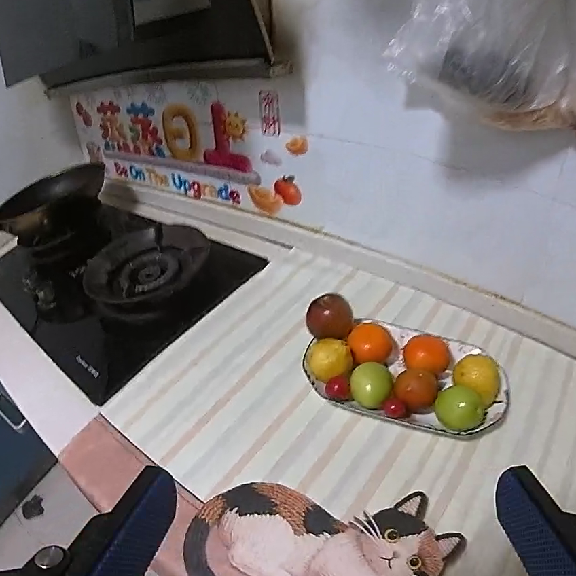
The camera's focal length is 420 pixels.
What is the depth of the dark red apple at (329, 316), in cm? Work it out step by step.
Real span ≈ 6.4 cm
Edge pixels: (305, 316), (353, 316)
Span in the image = 353 − 305 = 48 px
Distance = focal length × real span ÷ span in the image = 420 × 6.4 ÷ 48 = 56.0 cm
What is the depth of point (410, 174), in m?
0.574
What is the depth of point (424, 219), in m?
0.614
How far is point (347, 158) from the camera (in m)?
0.612
